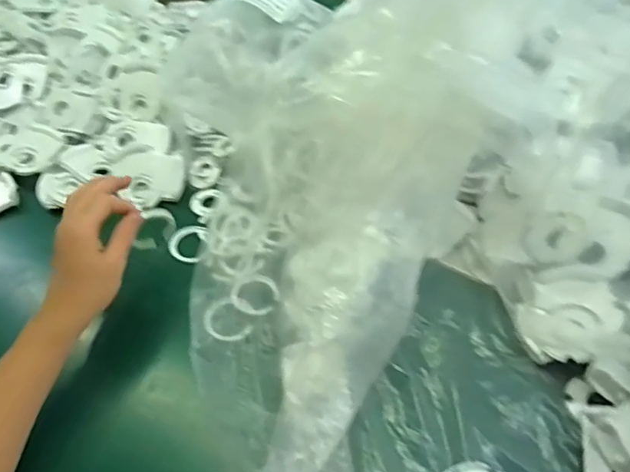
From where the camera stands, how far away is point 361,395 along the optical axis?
475 mm

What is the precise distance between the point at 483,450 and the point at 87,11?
850 millimetres

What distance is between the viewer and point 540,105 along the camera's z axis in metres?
0.540

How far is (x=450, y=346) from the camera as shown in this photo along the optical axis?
0.527 metres

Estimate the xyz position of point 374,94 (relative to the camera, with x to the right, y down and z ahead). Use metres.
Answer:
(0.052, -0.129, 0.515)

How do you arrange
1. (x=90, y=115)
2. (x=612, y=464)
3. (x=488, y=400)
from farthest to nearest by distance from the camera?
1. (x=90, y=115)
2. (x=488, y=400)
3. (x=612, y=464)

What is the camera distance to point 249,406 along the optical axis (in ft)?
1.560

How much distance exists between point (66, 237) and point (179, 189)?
20.8 centimetres

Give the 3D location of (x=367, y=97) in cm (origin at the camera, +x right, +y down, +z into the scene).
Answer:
(4.6, -12.7, 51.6)

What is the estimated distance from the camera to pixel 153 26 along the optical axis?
782 mm

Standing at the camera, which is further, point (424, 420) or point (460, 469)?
point (424, 420)

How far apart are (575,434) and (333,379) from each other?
205mm

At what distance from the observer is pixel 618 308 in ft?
1.657

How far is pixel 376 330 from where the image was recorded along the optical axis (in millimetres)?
494

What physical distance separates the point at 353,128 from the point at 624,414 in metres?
0.334

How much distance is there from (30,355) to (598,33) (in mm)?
650

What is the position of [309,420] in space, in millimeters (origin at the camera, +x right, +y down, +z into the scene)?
(-6, 158, 454)

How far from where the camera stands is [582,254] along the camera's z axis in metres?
0.535

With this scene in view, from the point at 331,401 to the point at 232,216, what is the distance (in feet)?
0.822

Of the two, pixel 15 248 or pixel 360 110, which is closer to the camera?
pixel 360 110

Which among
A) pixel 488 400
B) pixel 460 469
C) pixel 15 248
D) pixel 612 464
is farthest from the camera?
pixel 15 248

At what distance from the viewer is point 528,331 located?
525 millimetres
